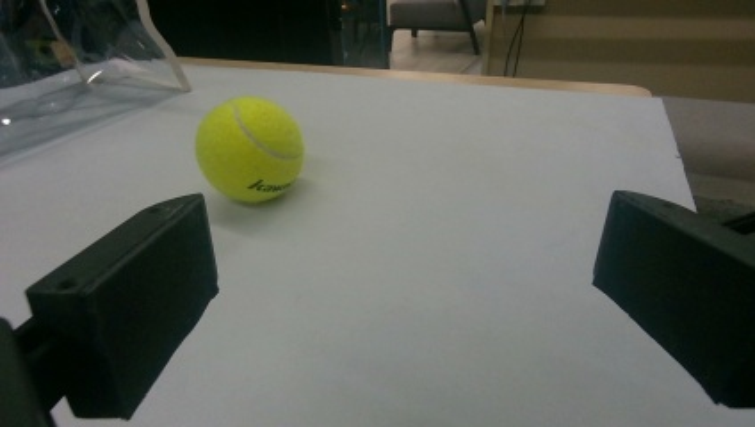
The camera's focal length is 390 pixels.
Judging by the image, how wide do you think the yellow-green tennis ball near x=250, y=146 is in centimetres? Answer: 6 cm
